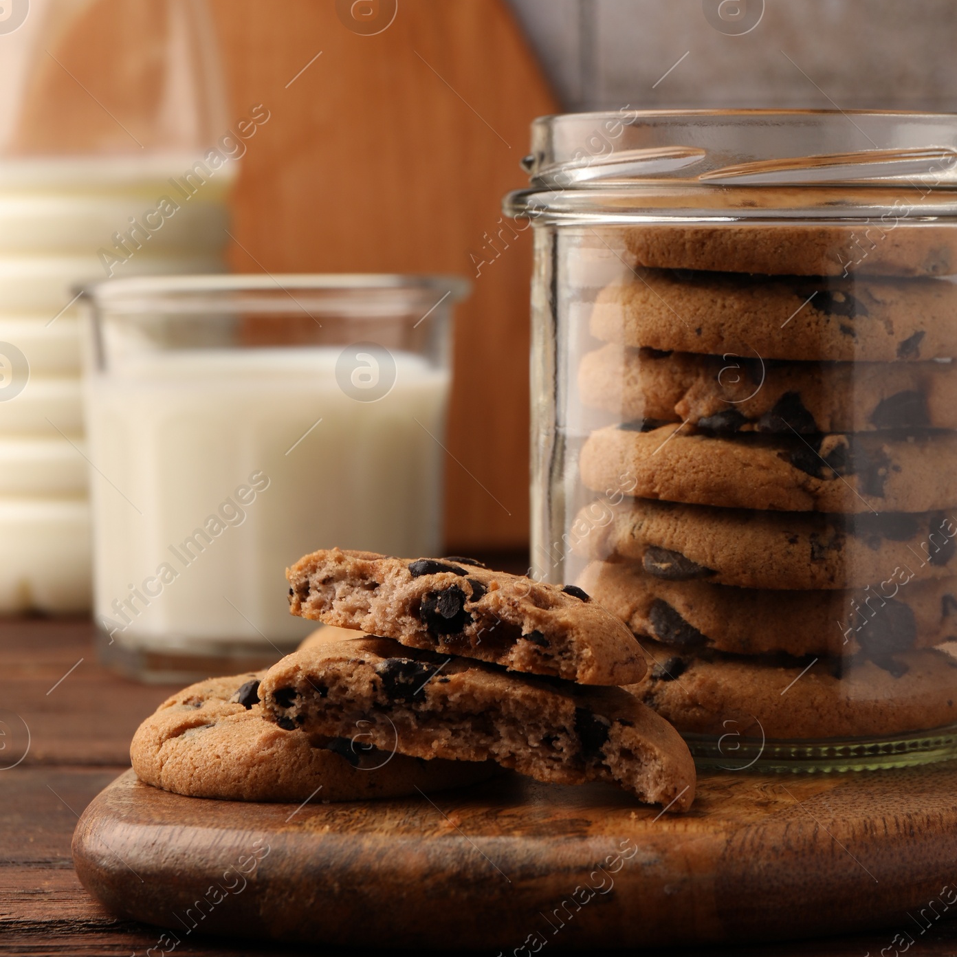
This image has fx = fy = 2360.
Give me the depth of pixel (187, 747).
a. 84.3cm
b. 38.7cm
b.

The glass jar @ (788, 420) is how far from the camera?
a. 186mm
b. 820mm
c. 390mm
c.

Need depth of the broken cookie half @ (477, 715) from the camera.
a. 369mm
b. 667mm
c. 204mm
a.

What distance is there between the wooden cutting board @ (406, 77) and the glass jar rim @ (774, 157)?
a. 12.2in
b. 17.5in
a.

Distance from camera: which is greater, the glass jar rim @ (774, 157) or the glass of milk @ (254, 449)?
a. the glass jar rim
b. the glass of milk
b.

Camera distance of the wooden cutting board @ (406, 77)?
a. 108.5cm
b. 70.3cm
b.

